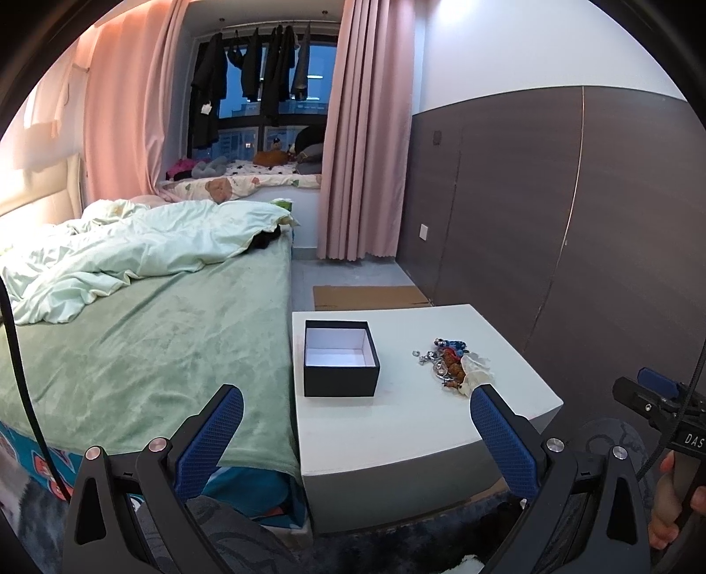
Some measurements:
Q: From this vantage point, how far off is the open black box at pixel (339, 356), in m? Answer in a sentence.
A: From where the picture was taken, the open black box at pixel (339, 356) is about 0.461 m away.
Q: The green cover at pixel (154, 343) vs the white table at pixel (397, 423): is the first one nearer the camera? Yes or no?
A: no
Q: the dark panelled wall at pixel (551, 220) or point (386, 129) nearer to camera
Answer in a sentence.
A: Between the dark panelled wall at pixel (551, 220) and point (386, 129), the one more in the foreground is the dark panelled wall at pixel (551, 220).
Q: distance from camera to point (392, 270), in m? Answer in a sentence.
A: Point (392, 270) lies at roughly 2.036 m from the camera.
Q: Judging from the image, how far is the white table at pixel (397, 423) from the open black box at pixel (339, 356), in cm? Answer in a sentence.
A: Taking depth into account, the white table at pixel (397, 423) and the open black box at pixel (339, 356) are 16.1 cm apart.
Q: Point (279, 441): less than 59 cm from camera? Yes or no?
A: yes
